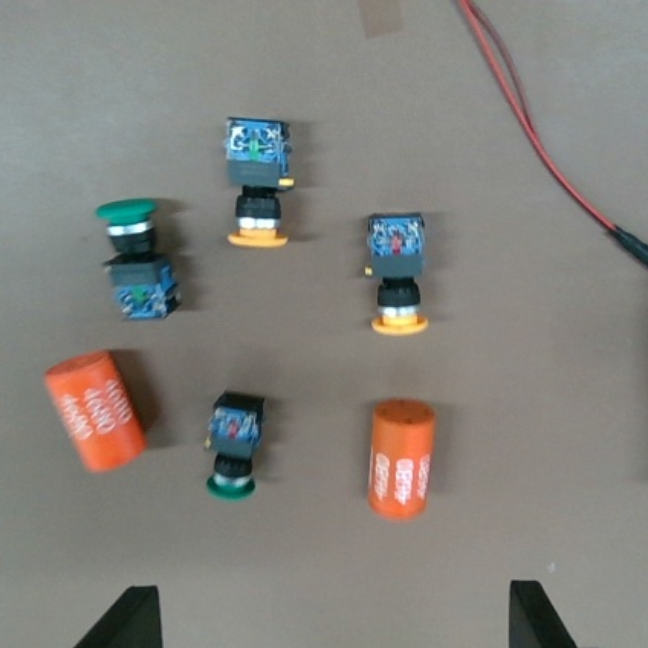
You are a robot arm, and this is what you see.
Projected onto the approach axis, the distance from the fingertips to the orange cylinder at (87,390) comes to 26.1 centimetres.
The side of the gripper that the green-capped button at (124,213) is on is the left.
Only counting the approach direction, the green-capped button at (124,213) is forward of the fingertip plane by 23.0 centimetres.
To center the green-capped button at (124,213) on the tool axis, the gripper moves 15.3 centimetres left and 14.6 centimetres up.
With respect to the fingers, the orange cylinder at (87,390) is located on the left.
